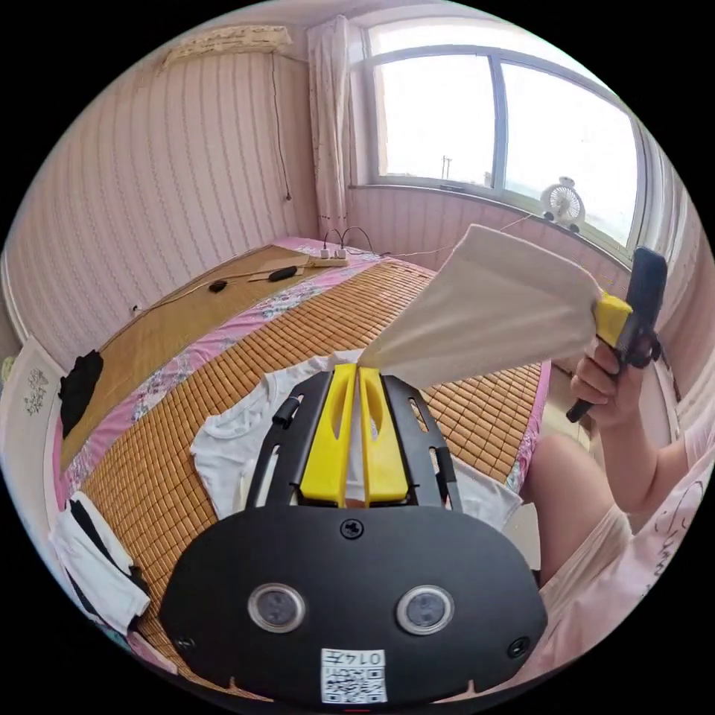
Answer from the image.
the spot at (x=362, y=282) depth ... 34.2 in
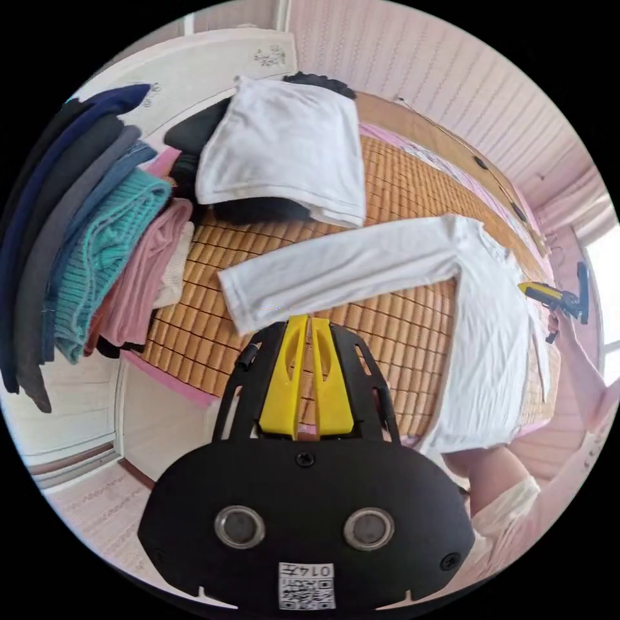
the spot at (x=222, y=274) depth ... 11.1 in
